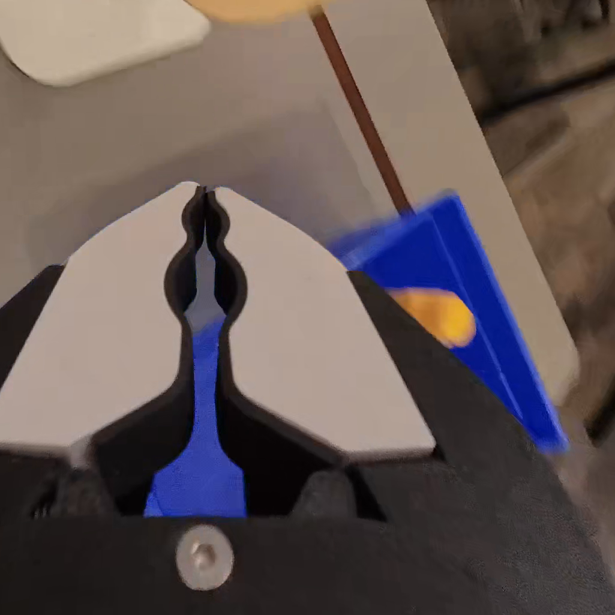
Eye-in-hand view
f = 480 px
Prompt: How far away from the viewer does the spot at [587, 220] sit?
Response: Maybe 2408 millimeters.

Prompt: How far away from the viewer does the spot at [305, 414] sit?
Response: Maybe 75 millimeters.

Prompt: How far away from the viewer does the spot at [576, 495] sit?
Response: Maybe 2209 millimeters.

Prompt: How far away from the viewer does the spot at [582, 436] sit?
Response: Maybe 2258 millimeters.

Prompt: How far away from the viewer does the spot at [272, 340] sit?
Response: Maybe 84 millimeters.

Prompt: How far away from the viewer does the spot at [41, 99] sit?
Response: Maybe 278 millimeters.

